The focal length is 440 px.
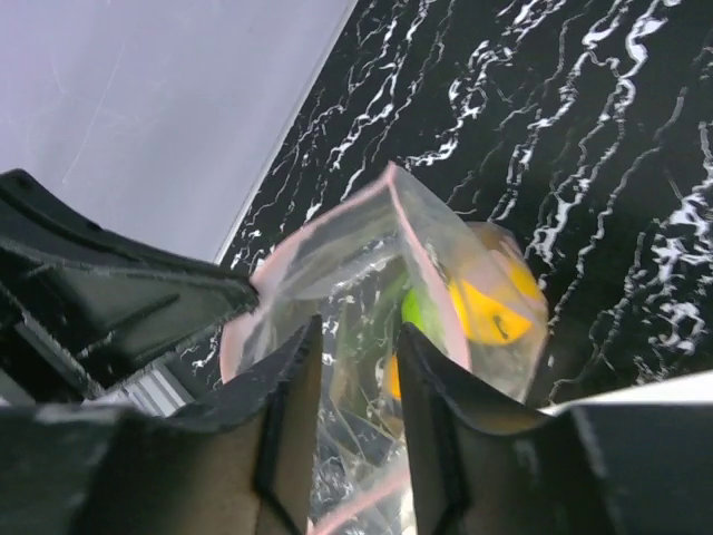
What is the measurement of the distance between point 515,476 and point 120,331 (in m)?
0.202

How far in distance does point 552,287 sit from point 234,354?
32.4 centimetres

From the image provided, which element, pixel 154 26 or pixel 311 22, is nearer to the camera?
pixel 154 26

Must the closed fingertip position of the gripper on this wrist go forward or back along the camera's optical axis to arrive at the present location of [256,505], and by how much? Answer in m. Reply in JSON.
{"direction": "back", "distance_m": 0.085}

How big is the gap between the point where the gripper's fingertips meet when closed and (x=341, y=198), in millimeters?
437

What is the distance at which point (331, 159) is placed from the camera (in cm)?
59.0

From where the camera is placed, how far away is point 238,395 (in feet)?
0.274

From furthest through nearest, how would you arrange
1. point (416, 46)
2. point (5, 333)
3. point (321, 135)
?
1. point (321, 135)
2. point (416, 46)
3. point (5, 333)

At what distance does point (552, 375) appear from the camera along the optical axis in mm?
411

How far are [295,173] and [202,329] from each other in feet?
1.454

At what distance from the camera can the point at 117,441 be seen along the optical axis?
0.107 feet

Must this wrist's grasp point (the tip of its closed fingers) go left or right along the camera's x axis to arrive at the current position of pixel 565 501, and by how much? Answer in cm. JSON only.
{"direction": "right", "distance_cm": 1.7}

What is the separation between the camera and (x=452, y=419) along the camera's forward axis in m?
0.067

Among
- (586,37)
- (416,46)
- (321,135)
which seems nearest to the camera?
(586,37)

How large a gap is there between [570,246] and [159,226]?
540 millimetres

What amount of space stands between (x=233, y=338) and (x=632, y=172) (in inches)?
15.48

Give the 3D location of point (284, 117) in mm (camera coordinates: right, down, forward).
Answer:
(-114, -231, 651)

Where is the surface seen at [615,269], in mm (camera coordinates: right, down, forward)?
(236, -3, 401)

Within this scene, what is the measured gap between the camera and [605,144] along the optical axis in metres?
0.424

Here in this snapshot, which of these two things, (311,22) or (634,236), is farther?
(311,22)

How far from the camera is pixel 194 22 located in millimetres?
533

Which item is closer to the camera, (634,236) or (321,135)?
(634,236)

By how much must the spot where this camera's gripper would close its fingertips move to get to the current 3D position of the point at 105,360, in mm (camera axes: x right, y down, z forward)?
(-115, 21, 49)

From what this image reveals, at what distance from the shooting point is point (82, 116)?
0.496 m

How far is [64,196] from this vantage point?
520mm

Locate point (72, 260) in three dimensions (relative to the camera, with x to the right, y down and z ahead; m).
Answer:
(-0.117, -0.005, 0.176)

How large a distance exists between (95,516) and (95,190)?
615 mm
